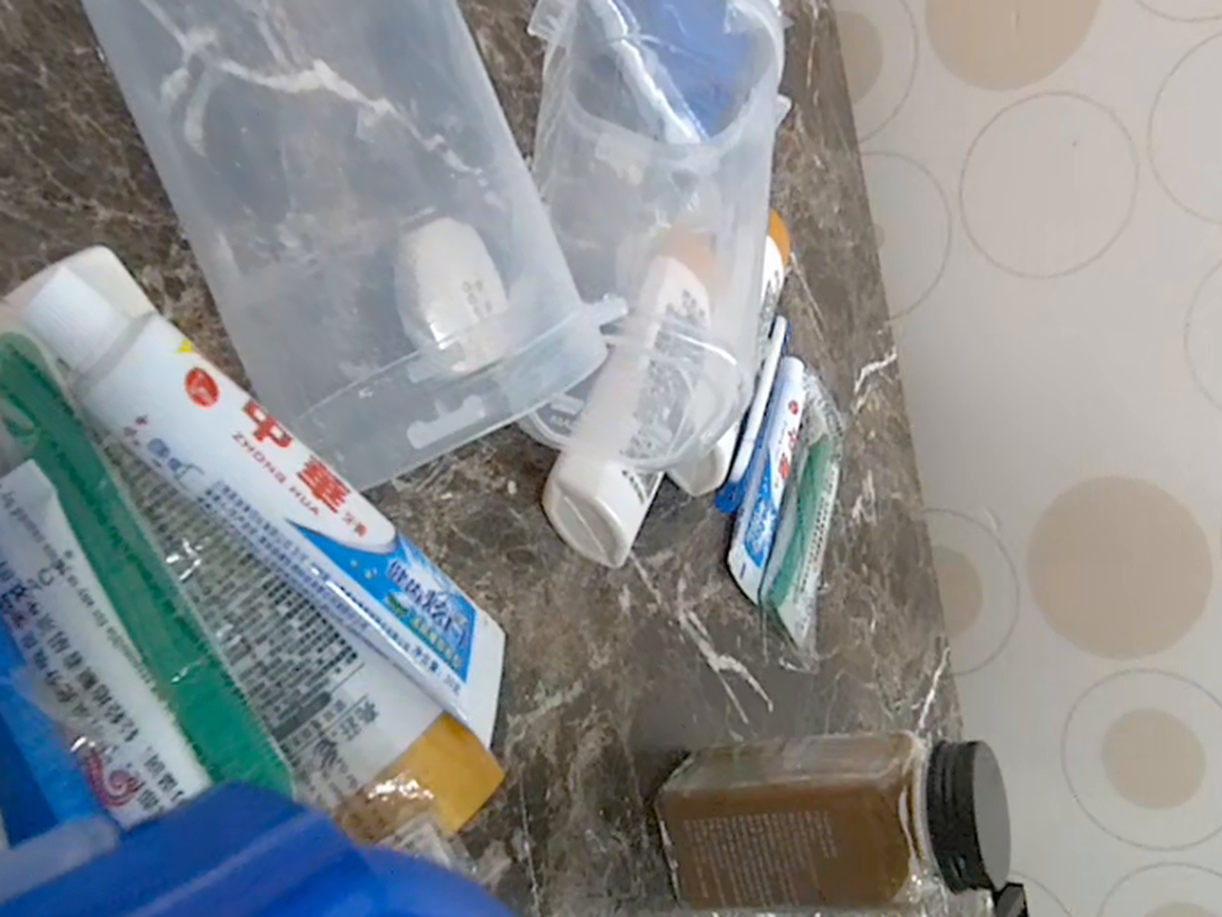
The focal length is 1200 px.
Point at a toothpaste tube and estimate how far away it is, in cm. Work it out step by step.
Location: (150, 390)
Edges: (39, 277), (496, 714)
Size in the image = sqrt((496 - 39)**2 + (714 - 277)**2) = 632 px
True size ~ 10.6 cm
Distance = focal length * true size / size in the image = 1200 * 10.6 / 632 = 20.1 cm
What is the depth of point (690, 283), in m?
0.409
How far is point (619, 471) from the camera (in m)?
0.369
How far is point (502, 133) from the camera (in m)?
0.249
